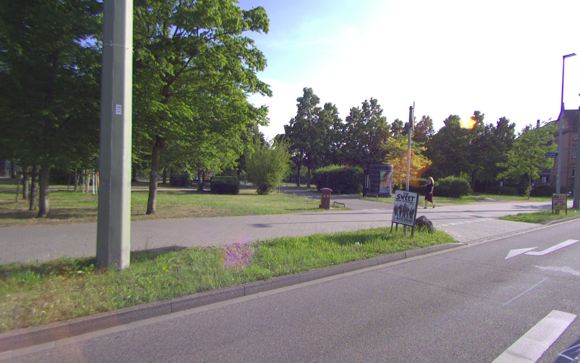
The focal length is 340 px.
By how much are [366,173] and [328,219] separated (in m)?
18.3

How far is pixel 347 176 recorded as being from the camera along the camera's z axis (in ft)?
105

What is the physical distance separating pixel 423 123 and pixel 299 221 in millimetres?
48986

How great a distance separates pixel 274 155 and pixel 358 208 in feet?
43.9

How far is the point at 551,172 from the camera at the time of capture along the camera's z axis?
7584cm

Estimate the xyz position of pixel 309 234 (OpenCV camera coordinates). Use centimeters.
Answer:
(46, 122, 804)

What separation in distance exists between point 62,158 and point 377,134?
43.6 m

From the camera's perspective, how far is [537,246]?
840 centimetres

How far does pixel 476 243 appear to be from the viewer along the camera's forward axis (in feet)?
29.5

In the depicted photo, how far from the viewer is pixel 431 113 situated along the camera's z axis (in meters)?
54.0

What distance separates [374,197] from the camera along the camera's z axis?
24.4m

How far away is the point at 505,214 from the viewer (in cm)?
1608

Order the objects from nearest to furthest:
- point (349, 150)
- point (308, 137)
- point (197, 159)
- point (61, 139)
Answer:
point (61, 139) → point (197, 159) → point (308, 137) → point (349, 150)

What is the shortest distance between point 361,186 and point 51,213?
25.9 m

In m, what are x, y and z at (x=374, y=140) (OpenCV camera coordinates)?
(12.57, -5.83, 50.18)

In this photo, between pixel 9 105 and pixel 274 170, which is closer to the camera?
pixel 9 105

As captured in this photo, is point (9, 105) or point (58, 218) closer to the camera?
point (9, 105)

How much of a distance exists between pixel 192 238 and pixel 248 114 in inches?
281

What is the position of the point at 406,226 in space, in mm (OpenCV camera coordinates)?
(3534, 1311, 10206)

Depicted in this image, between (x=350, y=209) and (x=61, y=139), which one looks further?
(x=350, y=209)

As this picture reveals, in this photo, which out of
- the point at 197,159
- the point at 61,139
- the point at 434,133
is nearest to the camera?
the point at 61,139

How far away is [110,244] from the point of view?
493 cm

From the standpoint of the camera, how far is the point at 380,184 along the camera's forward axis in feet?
89.0
